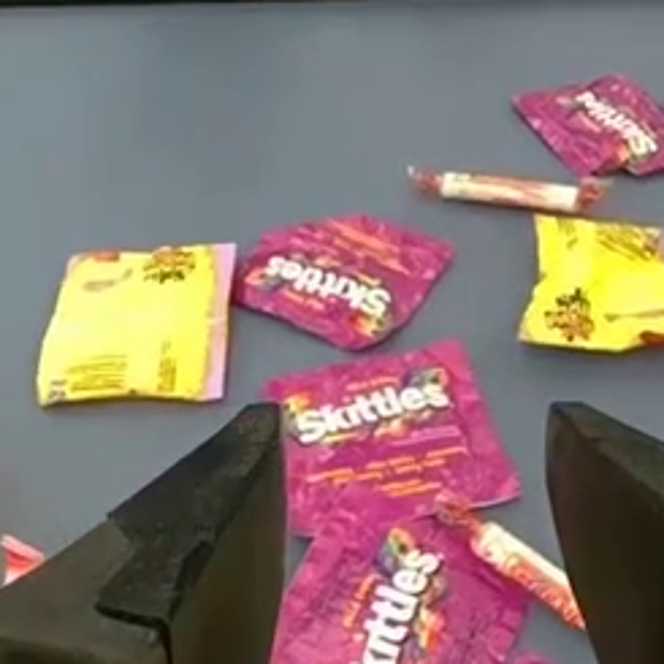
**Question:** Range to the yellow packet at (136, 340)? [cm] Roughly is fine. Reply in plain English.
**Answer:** The camera sees the yellow packet at (136, 340) at a depth of 36cm.

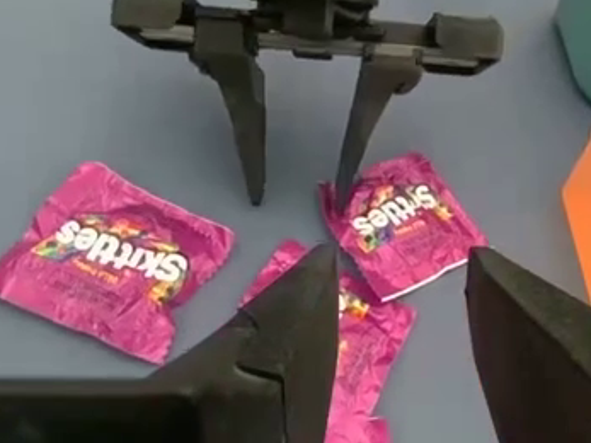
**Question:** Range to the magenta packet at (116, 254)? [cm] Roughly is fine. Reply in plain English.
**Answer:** The camera sees the magenta packet at (116, 254) at a depth of 23cm.

